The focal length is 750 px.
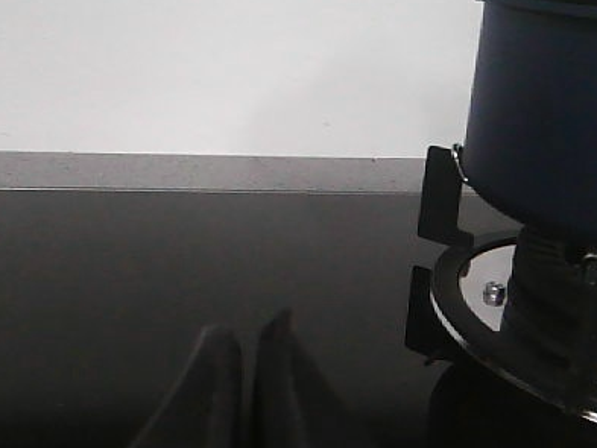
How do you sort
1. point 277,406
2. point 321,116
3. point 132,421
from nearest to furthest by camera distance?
point 277,406 < point 132,421 < point 321,116

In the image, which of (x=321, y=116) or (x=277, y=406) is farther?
(x=321, y=116)

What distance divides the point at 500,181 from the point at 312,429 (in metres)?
0.224

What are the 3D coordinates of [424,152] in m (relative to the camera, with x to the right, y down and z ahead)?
(0.097, -0.055, 0.584)

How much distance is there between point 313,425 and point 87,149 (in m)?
0.490

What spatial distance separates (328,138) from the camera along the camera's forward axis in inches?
22.39

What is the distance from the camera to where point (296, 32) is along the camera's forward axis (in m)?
0.534

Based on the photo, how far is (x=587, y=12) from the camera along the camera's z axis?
24.3 centimetres

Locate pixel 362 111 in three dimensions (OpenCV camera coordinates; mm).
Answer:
(48, -85, 564)

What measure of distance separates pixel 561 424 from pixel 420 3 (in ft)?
1.133

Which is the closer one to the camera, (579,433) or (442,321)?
(579,433)

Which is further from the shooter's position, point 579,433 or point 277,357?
point 579,433

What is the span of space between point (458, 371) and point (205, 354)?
227 millimetres

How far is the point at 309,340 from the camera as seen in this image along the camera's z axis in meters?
0.326

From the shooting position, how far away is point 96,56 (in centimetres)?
51.9

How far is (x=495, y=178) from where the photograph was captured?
0.973 ft

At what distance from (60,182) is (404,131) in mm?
259

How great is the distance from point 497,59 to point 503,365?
11.6 cm

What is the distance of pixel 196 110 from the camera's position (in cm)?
54.5

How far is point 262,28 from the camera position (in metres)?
0.529

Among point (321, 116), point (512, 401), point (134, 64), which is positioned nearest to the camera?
point (512, 401)

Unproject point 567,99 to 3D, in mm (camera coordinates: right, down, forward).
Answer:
(91, -42, 258)

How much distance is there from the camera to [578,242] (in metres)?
0.271
